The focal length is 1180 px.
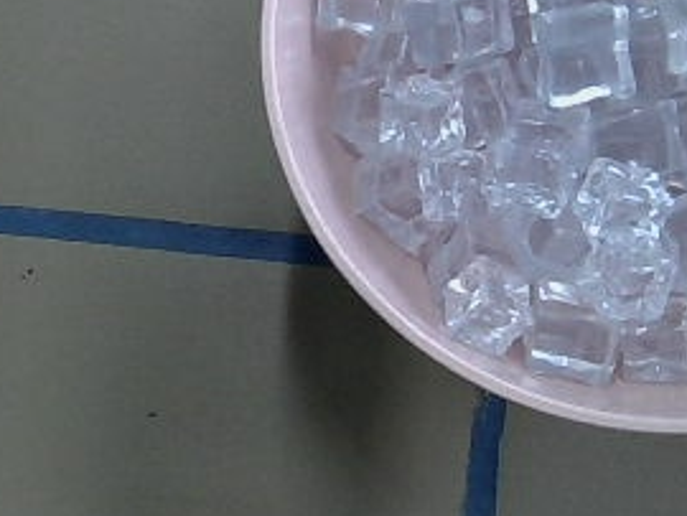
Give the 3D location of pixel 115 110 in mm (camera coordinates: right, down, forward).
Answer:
(-79, -51, 407)

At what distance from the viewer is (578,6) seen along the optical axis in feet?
1.083

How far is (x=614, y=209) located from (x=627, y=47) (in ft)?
0.148

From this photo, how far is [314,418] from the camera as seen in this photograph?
387mm

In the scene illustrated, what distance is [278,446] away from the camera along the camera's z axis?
387 mm

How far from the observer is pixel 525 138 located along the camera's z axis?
1.090 ft

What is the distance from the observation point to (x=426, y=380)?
1.268 ft

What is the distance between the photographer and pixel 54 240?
402mm

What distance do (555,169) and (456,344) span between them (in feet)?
0.187

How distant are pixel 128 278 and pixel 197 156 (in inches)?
1.89

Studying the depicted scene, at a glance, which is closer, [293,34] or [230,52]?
[293,34]

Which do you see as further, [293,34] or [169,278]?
[169,278]

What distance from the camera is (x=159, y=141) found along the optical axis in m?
0.405

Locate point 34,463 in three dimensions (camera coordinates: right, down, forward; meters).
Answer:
(-0.104, 0.070, 0.391)

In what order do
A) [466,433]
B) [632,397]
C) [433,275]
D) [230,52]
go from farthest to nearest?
[230,52]
[466,433]
[433,275]
[632,397]

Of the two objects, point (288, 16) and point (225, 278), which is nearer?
point (288, 16)

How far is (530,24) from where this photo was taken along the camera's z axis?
1.102 ft

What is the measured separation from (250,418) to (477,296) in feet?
0.322

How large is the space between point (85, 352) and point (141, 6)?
4.83 inches

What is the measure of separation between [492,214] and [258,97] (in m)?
0.109

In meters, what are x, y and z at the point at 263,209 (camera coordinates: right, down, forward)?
(-0.027, -0.016, 0.399)

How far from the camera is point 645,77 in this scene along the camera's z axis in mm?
329

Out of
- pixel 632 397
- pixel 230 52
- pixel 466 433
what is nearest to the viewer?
pixel 632 397
